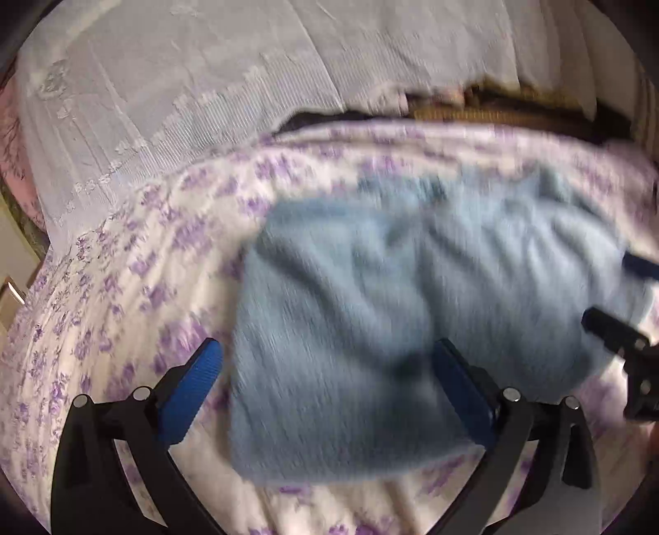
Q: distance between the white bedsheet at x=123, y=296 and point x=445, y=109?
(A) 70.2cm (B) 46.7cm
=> (A) 70.2cm
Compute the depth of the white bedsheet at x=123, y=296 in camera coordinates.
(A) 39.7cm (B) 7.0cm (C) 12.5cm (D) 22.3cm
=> (D) 22.3cm
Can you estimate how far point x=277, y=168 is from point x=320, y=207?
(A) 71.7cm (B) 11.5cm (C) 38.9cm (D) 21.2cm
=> (D) 21.2cm
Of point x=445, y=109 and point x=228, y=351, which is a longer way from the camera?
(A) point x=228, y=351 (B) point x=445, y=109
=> (B) point x=445, y=109
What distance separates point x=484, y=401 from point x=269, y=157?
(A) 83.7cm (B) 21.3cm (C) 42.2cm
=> (C) 42.2cm
